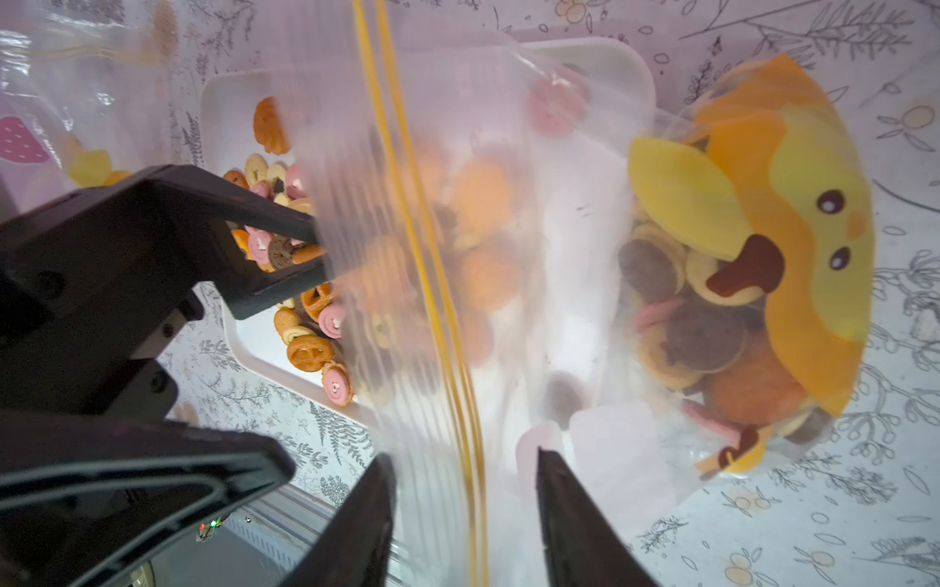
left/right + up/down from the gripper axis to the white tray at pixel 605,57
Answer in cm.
Right: 7.1 cm, up: 11.1 cm
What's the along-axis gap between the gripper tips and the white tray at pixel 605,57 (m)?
Around 0.139 m
